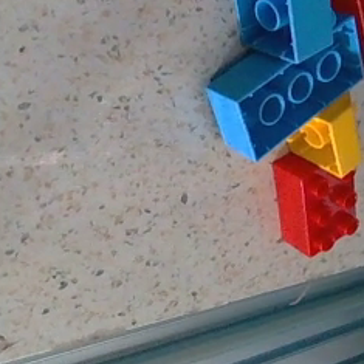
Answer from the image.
How far into the scene is point (253, 59), counting from the camera? 24.0 cm
How far into the scene is the loose legos at pixel (309, 42), counting from the camera? 22.4 cm
How far into the scene is point (90, 198), counting from the camera? 23.5 cm
How far into the scene is point (129, 21), counting from the camera? 21.2 cm
